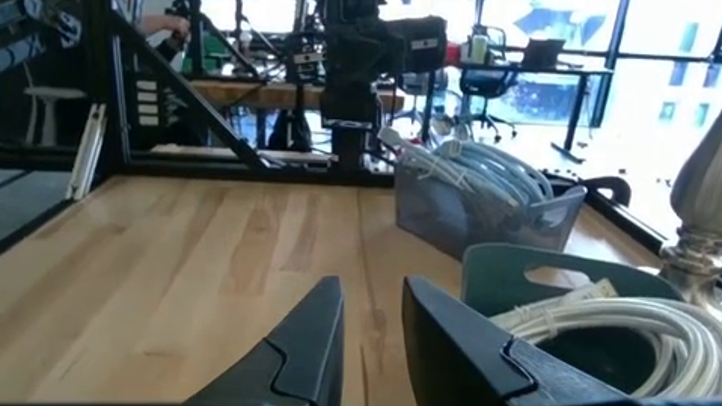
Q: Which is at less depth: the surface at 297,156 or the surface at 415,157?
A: Closer: the surface at 415,157
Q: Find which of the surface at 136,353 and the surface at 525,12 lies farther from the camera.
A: My answer is the surface at 525,12.
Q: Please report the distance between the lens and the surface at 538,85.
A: The surface at 538,85 sits about 14.9 ft away.
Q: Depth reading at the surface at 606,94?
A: Approximately 14.9 ft.
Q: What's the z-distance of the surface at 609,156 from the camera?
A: 13.6 ft.
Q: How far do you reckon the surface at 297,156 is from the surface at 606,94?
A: Estimated: 14.7 ft.
